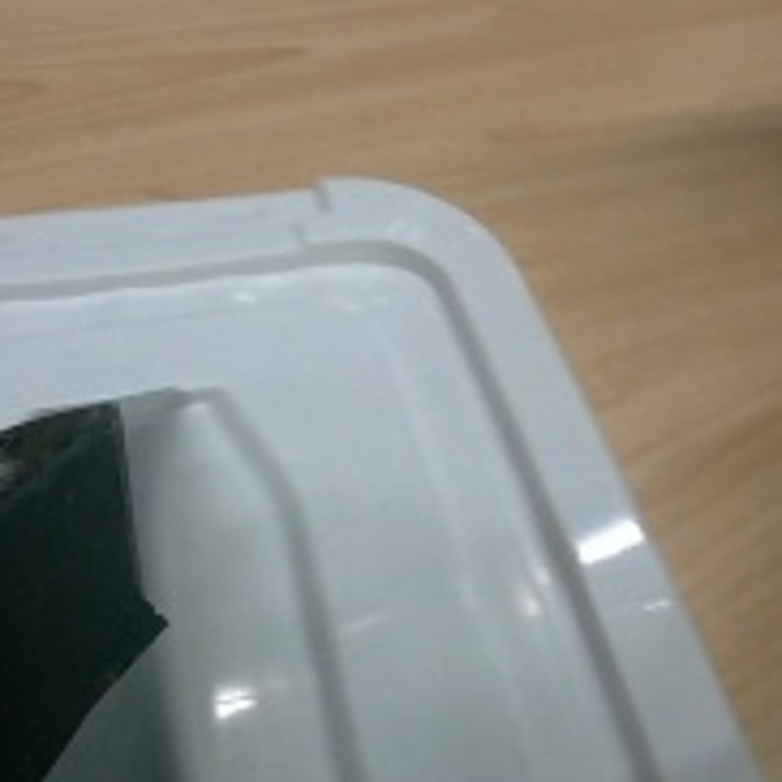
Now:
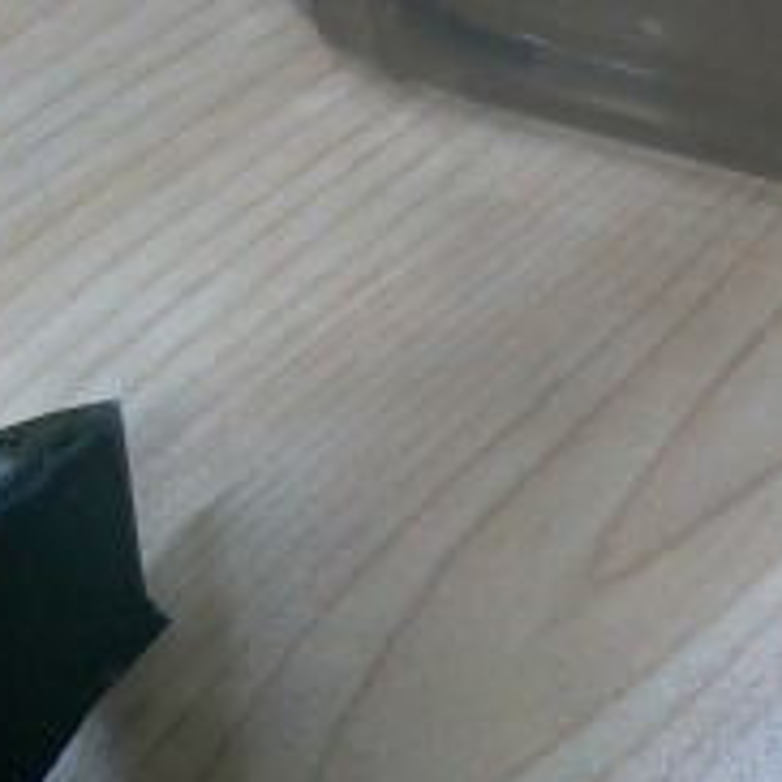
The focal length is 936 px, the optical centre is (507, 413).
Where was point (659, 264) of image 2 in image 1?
out of view
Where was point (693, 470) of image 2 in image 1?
out of view
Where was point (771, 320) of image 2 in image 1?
out of view
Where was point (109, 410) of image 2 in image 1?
on the gripper
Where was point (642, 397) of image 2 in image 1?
out of view
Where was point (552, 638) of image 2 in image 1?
out of view
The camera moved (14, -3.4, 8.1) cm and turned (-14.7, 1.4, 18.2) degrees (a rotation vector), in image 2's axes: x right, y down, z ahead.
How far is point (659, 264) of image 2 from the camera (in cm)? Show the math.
Same point in image 1: out of view, so can't triangulate
Estimated depth ≈ 11.7 cm
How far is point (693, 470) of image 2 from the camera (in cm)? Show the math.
Same point in image 1: out of view, so can't triangulate
Estimated depth ≈ 10.6 cm
